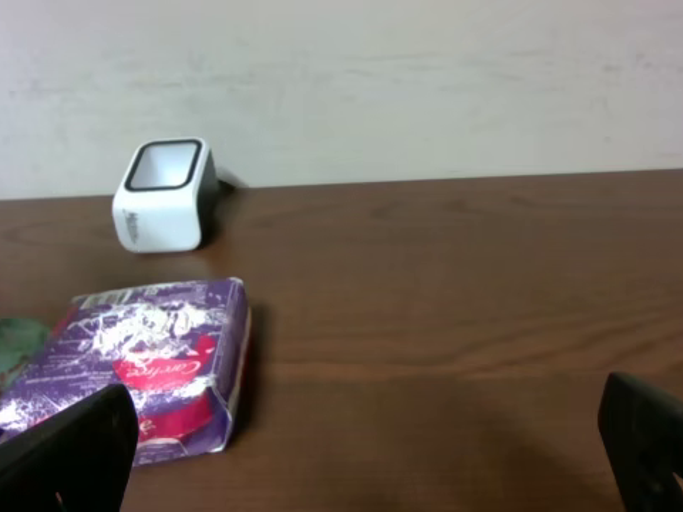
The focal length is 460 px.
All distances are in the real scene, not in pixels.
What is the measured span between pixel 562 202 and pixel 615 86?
16.3cm

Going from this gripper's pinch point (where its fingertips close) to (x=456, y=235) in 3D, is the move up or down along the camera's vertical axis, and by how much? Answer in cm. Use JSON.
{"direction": "up", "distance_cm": 5.6}

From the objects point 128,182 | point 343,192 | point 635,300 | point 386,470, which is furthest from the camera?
point 343,192

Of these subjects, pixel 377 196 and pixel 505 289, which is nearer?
pixel 505 289

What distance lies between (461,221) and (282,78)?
0.897ft

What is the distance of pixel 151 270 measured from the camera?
0.467 meters

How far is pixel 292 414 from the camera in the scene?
0.988 feet

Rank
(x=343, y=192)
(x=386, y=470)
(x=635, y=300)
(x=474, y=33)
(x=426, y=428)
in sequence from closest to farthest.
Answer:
(x=386, y=470)
(x=426, y=428)
(x=635, y=300)
(x=474, y=33)
(x=343, y=192)

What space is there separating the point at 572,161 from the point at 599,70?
0.114 meters

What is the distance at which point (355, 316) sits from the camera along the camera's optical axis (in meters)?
0.382

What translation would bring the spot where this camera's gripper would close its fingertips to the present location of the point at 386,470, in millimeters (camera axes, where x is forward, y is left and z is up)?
(167, -22, -88)

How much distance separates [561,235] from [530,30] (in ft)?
0.800

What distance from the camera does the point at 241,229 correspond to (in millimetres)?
528

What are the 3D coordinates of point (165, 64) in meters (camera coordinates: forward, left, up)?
(0.555, 0.209, 0.228)

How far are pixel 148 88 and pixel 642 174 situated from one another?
0.637 metres

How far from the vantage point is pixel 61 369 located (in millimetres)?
270

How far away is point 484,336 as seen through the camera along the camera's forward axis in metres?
0.350

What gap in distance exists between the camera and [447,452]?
0.268 metres

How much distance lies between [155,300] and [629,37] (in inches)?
22.75

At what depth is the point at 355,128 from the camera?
58.5 centimetres

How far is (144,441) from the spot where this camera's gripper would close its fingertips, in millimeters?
207

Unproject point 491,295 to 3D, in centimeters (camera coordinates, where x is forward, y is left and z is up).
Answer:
(39.3, -13.0, -3.4)

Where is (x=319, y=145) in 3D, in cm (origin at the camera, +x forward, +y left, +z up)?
(59.8, 2.8, 14.3)

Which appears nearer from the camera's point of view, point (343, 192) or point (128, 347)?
point (128, 347)

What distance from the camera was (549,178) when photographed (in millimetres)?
591

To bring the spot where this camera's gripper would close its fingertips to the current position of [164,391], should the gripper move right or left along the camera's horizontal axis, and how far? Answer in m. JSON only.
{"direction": "left", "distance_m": 0.099}

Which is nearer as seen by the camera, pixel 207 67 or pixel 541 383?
pixel 541 383
